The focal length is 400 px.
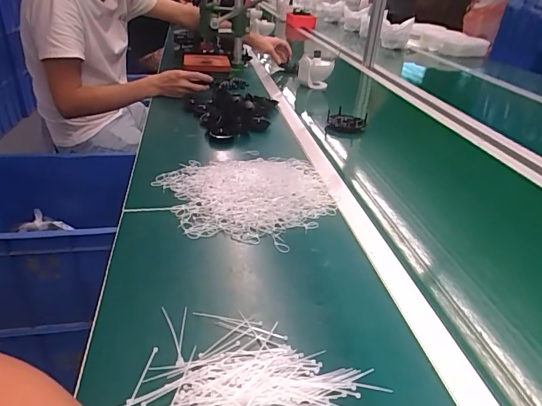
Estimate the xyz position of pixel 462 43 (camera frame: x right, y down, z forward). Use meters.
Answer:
(1.039, -0.870, 2.191)

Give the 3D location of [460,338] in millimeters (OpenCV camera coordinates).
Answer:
(216, 154, 458)

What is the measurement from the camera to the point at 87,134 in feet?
4.262

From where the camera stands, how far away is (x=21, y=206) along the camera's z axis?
1167 millimetres

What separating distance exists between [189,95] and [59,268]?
565 mm

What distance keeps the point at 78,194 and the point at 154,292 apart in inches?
33.54

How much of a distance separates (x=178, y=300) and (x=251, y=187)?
0.852 feet

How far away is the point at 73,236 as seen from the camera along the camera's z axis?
2.849 feet

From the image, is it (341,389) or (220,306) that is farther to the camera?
(220,306)

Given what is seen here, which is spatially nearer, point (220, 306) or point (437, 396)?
point (437, 396)

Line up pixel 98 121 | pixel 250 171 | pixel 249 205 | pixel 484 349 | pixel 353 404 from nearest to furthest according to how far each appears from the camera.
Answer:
pixel 353 404 → pixel 484 349 → pixel 249 205 → pixel 250 171 → pixel 98 121

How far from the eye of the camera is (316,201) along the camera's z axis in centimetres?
67.8

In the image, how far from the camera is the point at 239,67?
142.4 cm

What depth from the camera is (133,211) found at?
63.5 centimetres

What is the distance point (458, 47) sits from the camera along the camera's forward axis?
2164 millimetres

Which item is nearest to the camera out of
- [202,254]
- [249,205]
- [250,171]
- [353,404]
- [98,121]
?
[353,404]

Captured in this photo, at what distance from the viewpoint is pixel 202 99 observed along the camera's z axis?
114.8 centimetres

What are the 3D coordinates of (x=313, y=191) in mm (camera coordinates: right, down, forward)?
(74, -20, 699)

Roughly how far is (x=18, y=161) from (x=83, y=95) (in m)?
0.271

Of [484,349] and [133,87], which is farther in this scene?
[133,87]

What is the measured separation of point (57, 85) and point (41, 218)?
1.281 ft

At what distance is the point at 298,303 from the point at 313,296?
0.024 metres

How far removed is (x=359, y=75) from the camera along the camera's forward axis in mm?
1740
